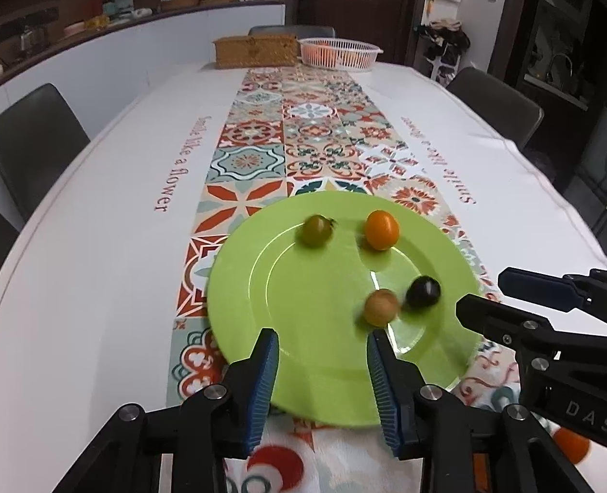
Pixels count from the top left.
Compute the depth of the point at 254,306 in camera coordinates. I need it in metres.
0.214 metres
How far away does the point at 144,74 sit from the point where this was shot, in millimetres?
1408 millimetres
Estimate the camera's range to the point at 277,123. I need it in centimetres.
46.4 centimetres
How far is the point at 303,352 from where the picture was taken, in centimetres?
19.5 centimetres
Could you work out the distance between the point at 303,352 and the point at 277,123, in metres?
0.389 metres
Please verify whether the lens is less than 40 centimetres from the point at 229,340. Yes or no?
Yes
